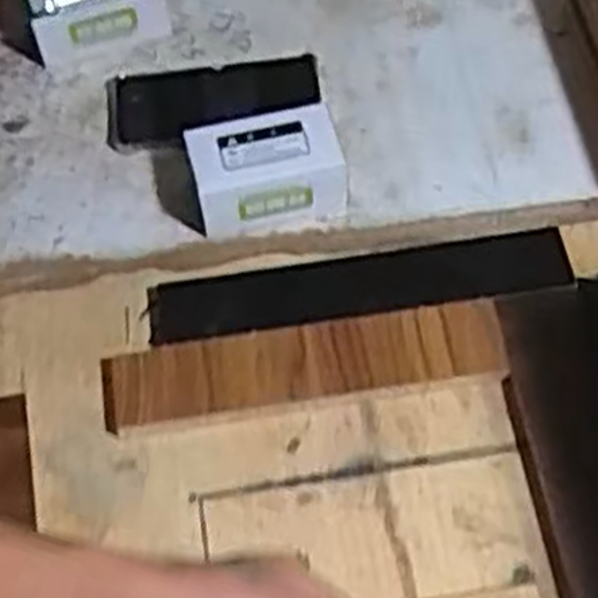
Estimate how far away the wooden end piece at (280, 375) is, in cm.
74.1
